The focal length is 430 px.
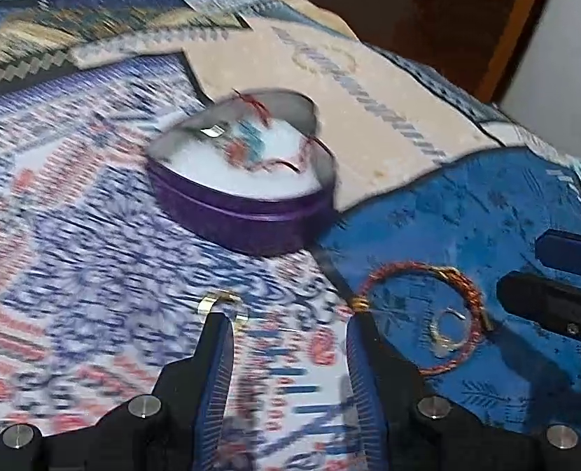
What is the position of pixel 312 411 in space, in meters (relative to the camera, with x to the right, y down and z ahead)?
(0.009, 0.069, 0.158)

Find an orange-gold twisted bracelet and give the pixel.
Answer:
(420, 308)

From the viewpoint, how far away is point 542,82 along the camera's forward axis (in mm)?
1034

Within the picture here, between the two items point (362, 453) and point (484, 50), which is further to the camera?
point (484, 50)

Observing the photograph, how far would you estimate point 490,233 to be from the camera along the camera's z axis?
21.3 centimetres

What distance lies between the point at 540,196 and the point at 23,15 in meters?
0.436

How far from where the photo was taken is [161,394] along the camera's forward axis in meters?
0.087

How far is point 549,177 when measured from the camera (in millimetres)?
255

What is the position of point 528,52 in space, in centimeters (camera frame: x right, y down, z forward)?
(69.0, -52.3, 102.8)

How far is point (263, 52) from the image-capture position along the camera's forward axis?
333 mm

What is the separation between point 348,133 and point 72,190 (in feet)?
0.571

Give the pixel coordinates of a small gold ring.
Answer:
(218,297)

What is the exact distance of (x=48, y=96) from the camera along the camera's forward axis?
0.255 meters

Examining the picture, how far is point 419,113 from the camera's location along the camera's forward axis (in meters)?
0.286

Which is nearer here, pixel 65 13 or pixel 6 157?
pixel 6 157

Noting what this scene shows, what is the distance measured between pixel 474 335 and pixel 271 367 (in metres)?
0.093

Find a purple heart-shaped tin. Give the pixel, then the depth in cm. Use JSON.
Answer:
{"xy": [246, 182], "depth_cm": 21.4}

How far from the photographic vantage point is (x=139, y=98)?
0.901ft

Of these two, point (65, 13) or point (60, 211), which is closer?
point (60, 211)

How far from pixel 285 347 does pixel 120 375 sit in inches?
2.72
